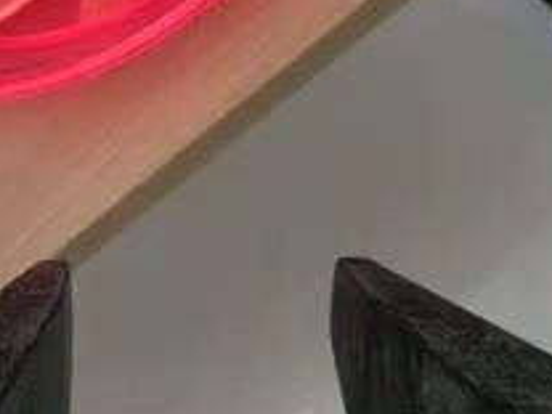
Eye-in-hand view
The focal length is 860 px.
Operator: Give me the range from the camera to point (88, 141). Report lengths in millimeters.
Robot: It's about 188 millimeters away.
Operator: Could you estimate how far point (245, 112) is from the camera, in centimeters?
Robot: 18.6 centimeters from the camera.
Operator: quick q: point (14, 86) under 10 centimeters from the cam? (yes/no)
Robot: no
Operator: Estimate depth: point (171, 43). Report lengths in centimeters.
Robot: 18.8 centimeters from the camera.
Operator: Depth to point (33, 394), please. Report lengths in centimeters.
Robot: It's 7.8 centimeters away.
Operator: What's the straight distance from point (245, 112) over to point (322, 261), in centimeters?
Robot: Estimated: 14.2 centimeters.
